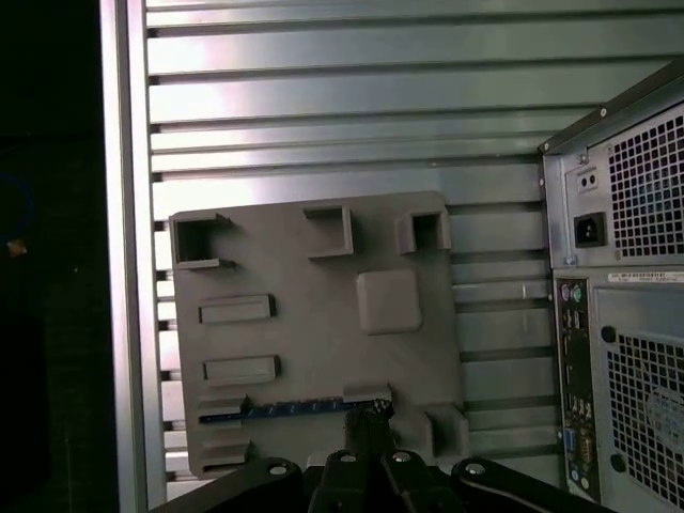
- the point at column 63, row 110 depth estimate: 113.9 cm.
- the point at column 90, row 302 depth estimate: 112.7 cm.
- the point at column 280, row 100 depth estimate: 34.4 cm.
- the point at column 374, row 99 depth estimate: 34.6 cm.
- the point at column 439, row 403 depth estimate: 33.1 cm.
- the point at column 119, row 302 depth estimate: 33.5 cm.
